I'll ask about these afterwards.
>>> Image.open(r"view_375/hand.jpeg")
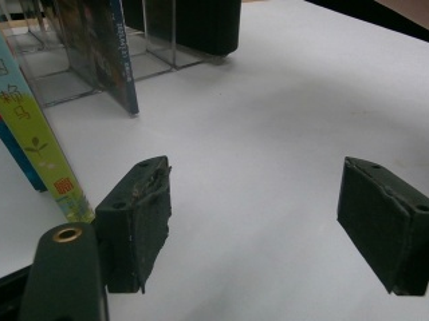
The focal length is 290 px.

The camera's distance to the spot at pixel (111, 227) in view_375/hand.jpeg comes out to 7 centimetres.
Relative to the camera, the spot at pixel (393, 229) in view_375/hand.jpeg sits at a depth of 7 centimetres.
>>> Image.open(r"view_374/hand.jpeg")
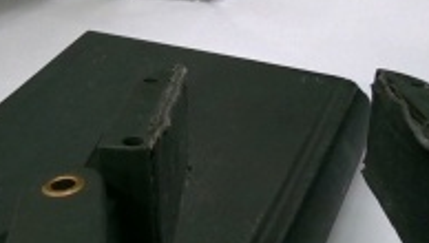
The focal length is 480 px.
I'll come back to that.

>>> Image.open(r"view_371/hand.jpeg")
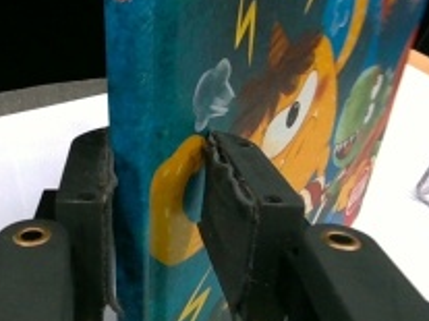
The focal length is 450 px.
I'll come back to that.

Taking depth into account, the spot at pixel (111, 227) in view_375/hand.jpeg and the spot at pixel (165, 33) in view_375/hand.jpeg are 25 centimetres apart.
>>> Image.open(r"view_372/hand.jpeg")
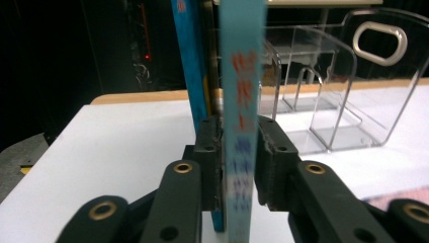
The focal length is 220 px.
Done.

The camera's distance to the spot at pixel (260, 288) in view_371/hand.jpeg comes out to 8 centimetres.
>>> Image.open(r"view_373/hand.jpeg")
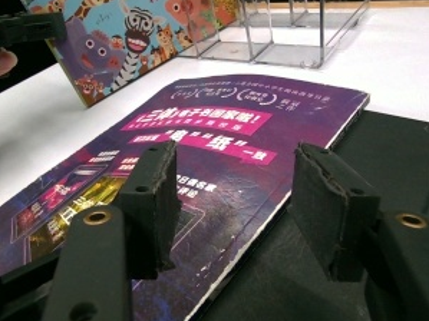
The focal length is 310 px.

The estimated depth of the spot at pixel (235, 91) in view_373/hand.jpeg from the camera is 22 centimetres.
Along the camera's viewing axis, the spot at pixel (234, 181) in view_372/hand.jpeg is 7 centimetres out.
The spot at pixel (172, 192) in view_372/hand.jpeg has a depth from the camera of 6 centimetres.
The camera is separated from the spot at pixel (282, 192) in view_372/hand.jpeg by 8 centimetres.
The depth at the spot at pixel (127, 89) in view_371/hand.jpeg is 8 centimetres.
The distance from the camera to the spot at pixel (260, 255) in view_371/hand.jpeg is 8 centimetres.
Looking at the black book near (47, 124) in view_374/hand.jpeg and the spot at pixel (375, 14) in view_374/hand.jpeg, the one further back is the spot at pixel (375, 14) in view_374/hand.jpeg.
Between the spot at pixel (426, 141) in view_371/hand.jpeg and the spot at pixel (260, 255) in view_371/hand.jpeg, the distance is 36 centimetres.
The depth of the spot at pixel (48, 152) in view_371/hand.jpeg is 30 centimetres.
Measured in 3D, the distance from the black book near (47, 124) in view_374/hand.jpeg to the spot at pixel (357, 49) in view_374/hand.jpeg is 17 centimetres.
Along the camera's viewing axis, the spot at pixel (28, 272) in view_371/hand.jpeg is 6 centimetres out.
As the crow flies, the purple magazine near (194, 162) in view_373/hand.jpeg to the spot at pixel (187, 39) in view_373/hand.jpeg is 29 centimetres.
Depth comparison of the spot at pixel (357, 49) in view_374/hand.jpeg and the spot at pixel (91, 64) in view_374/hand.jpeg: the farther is the spot at pixel (357, 49) in view_374/hand.jpeg.
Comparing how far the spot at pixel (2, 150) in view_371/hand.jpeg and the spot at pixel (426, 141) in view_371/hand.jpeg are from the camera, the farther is the spot at pixel (426, 141) in view_371/hand.jpeg.
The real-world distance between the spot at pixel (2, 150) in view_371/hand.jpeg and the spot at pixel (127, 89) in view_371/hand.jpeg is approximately 25 centimetres.
